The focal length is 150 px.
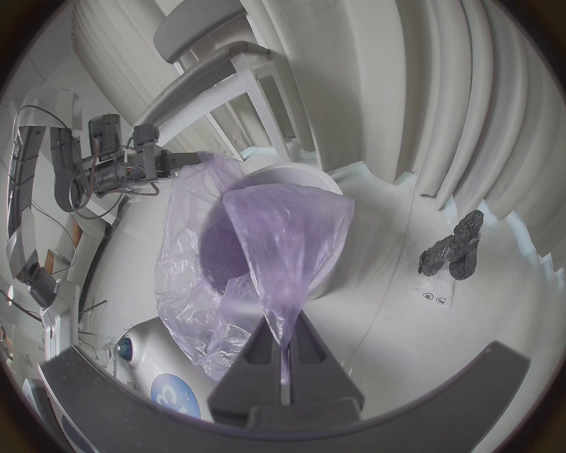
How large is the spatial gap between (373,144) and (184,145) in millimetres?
1312

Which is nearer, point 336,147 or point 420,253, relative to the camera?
point 420,253

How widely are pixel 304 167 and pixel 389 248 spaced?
11.66 inches

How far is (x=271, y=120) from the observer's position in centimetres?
27.6

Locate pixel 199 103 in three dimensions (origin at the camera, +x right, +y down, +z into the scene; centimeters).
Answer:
(-16.6, -24.5, 22.9)

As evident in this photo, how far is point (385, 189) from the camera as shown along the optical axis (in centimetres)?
41.2

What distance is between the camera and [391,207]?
37.9cm

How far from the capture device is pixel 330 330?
0.966 feet

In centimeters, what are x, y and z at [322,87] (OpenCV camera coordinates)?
(9.4, -33.0, 27.8)

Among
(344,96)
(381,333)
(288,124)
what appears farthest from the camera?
(288,124)

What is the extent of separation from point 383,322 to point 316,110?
0.53 m

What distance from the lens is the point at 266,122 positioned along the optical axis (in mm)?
276

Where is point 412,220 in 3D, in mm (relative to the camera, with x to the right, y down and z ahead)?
(353, -16, 337)

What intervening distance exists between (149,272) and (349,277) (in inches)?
37.56

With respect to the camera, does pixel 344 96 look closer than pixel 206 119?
Yes

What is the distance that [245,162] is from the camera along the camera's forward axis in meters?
0.77

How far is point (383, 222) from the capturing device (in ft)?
1.21

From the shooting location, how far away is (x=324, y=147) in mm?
421

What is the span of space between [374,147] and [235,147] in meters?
0.64

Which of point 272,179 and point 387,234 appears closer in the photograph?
point 272,179

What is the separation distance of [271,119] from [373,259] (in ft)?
1.29

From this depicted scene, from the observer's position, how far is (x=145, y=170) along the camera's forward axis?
5.84 inches

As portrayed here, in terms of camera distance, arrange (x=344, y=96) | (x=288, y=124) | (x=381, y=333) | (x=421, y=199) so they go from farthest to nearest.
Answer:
(x=288, y=124) → (x=421, y=199) → (x=344, y=96) → (x=381, y=333)
